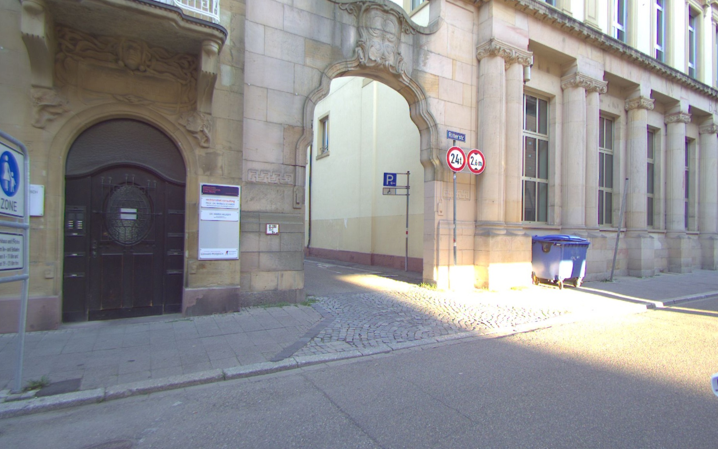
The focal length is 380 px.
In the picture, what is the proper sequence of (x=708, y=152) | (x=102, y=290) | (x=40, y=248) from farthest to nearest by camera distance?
(x=708, y=152) → (x=102, y=290) → (x=40, y=248)

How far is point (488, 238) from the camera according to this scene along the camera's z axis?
9.26 m

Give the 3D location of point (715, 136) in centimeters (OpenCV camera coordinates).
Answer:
(1560, -368, 1650)

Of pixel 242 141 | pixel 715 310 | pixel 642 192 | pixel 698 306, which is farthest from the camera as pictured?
pixel 642 192

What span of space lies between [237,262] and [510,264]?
668 cm

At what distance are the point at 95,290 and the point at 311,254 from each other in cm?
1306

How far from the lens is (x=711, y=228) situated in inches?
632

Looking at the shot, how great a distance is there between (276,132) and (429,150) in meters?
3.80

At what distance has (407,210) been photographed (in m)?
12.1

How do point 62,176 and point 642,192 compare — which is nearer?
point 62,176

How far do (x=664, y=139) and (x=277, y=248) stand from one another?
16.0m

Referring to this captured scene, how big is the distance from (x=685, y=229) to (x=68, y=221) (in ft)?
68.2

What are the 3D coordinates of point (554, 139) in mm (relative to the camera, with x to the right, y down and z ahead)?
(6022, -2518, 11641)

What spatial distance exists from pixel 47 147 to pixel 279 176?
11.2 ft

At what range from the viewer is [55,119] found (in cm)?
526

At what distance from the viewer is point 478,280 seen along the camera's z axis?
9386mm

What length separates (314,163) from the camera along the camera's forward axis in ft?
61.1

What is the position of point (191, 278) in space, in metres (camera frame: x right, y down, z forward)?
(-2.67, 0.82, 6.07)

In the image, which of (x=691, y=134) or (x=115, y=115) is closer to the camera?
(x=115, y=115)

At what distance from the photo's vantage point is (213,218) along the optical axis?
6.23m

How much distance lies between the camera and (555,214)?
11.6 metres

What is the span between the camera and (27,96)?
200 inches

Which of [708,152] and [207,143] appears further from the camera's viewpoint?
[708,152]
